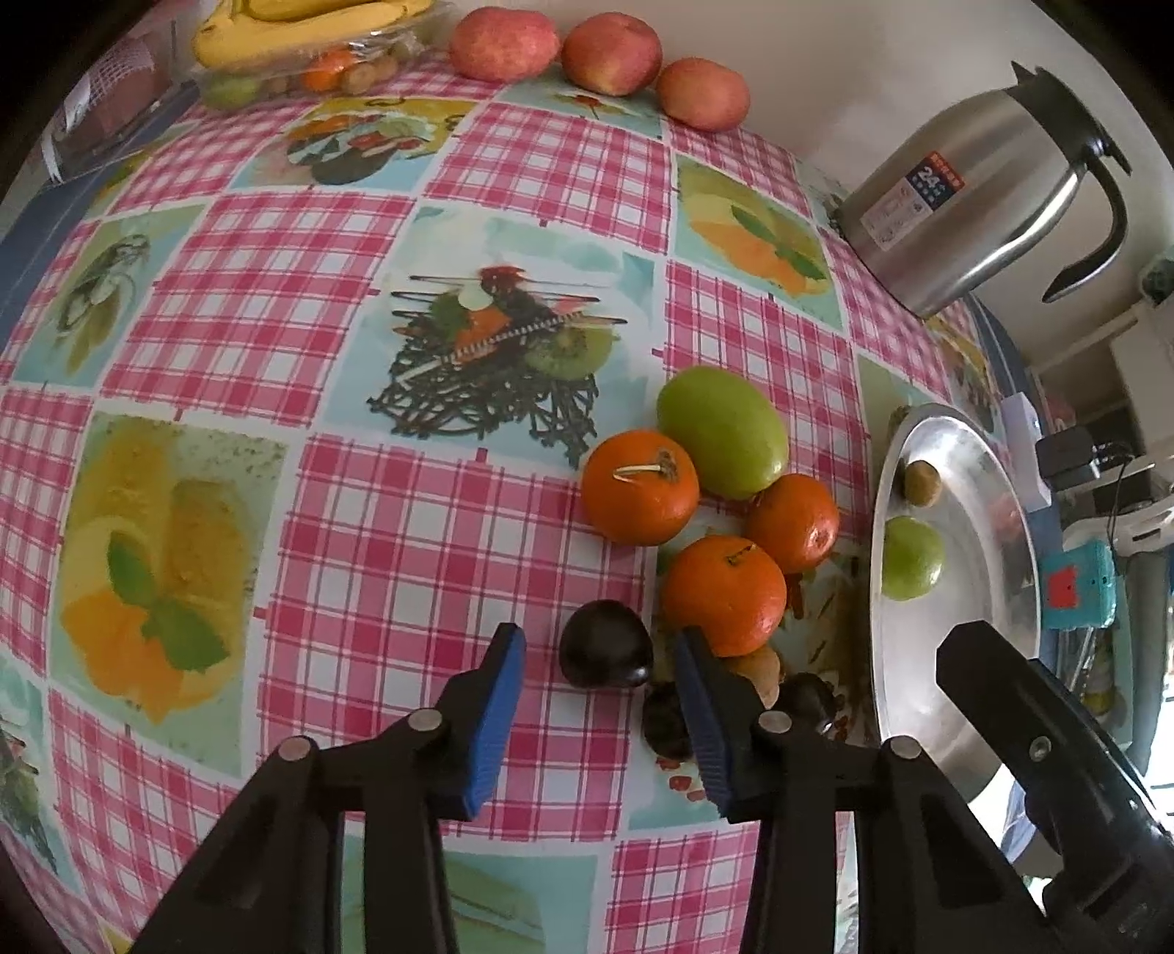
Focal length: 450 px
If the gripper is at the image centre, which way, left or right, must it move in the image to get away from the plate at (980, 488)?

Left.

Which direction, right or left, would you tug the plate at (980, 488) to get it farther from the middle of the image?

Right.

